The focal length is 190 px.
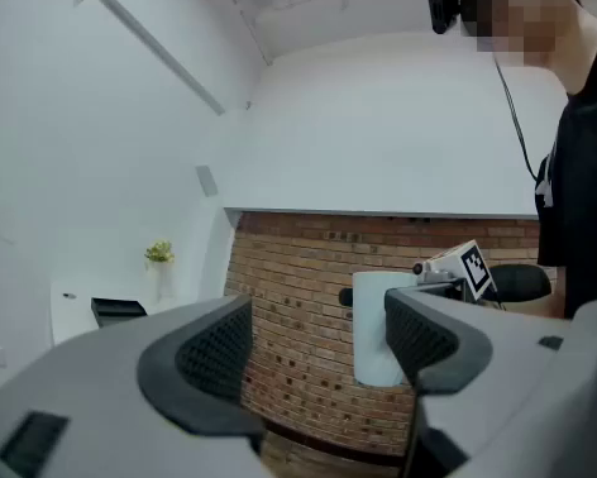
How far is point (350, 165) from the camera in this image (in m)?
0.94

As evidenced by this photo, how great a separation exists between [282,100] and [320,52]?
26.41 inches

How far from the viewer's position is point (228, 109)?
120.9 cm

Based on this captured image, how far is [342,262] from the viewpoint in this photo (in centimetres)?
101.2

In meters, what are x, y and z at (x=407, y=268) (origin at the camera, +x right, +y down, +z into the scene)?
(0.537, 0.163, 0.864)

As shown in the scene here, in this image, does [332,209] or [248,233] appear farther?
[248,233]

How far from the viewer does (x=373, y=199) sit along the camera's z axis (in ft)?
2.83

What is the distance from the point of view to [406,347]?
2.86 inches

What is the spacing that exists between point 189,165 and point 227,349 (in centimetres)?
135.8

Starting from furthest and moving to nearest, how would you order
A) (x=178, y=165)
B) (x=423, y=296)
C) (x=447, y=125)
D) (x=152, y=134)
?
(x=178, y=165) → (x=152, y=134) → (x=447, y=125) → (x=423, y=296)

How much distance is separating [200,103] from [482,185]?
1.78 metres

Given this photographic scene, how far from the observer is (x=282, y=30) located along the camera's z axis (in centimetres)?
113.2

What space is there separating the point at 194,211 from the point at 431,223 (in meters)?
1.44

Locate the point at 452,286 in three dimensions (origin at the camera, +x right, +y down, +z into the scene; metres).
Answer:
(0.181, 0.064, 0.188)

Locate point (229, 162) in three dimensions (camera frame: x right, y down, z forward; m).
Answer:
(-0.493, -0.520, 1.240)

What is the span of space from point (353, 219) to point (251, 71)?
1573mm

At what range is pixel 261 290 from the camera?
119.4 centimetres

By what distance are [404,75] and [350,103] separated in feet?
1.47

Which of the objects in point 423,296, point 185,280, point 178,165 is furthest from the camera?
point 185,280

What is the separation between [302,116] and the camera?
1131mm

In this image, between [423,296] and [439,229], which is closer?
[423,296]

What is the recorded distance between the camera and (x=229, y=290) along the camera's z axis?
1.30 meters

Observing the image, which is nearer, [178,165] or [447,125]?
[447,125]
